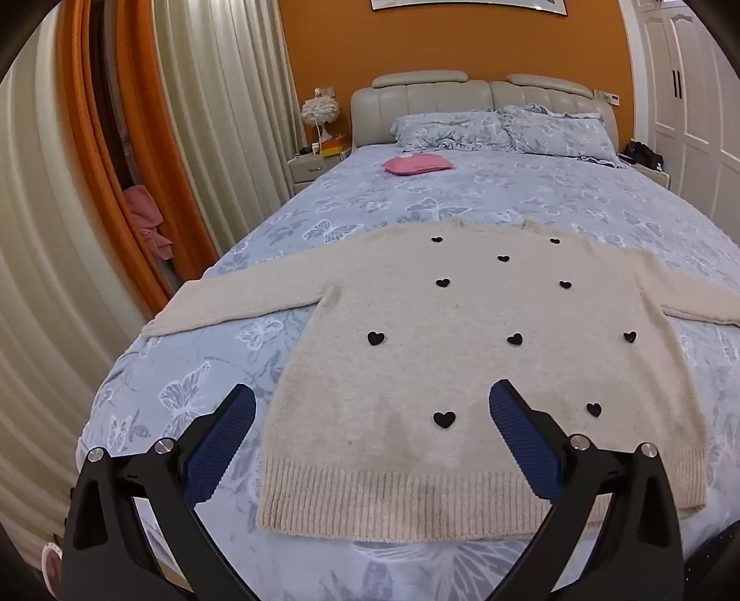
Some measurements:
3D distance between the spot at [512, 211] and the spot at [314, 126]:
195.4 cm
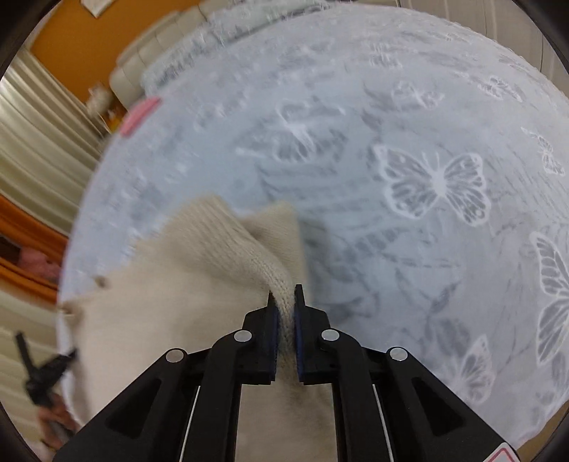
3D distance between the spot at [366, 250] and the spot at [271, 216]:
8.0 cm
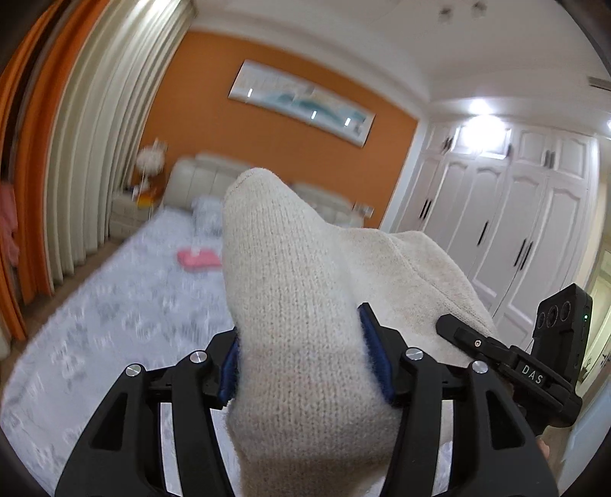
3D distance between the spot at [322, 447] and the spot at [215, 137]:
230.5 cm
